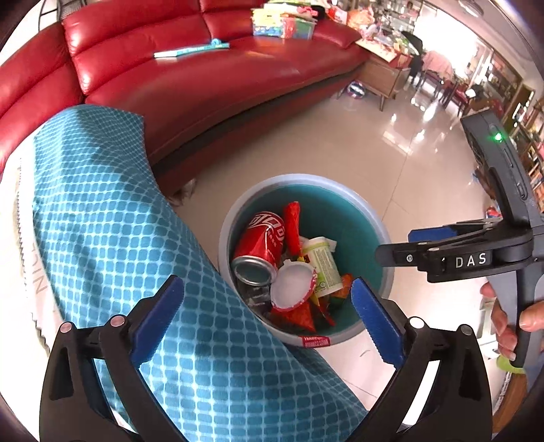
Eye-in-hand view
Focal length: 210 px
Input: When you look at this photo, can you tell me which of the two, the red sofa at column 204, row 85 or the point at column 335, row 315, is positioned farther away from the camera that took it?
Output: The red sofa at column 204, row 85
